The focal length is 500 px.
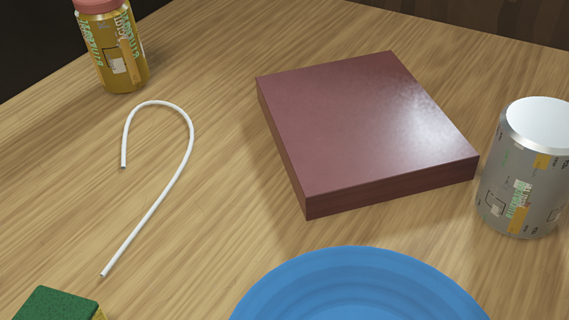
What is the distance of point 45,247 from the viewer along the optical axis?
0.47 m

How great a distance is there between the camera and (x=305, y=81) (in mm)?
590

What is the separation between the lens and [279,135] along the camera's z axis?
52.1 centimetres

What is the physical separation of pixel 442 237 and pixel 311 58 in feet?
1.09

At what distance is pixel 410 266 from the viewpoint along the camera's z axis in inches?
16.15

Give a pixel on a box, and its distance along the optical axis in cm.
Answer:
(361, 134), 51.5 cm

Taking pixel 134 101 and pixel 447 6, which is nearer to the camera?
pixel 134 101

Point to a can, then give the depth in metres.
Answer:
[527, 169], 0.395 metres

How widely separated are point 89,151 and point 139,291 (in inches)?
8.35

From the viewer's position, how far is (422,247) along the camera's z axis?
44.9 cm

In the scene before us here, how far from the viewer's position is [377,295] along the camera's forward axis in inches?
16.08

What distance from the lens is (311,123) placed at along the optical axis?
53.2 centimetres

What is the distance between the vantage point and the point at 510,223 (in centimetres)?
43.9

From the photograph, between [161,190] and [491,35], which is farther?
[491,35]

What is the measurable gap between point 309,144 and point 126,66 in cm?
27.2

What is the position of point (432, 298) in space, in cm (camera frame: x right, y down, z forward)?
(11.8, 11.0, 39.5)

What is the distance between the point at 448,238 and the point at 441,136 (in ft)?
0.36

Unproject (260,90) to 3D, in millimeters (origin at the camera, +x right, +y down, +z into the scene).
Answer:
(-29, -82, 587)

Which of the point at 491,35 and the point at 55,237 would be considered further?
the point at 491,35
